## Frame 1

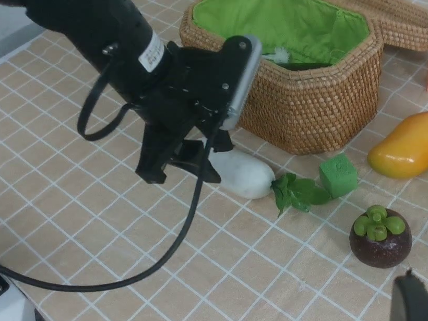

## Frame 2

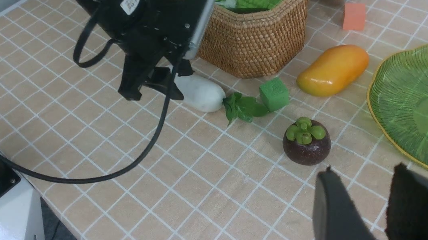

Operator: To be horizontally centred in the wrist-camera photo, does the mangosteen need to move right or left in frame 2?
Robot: left
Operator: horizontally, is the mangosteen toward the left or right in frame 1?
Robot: right
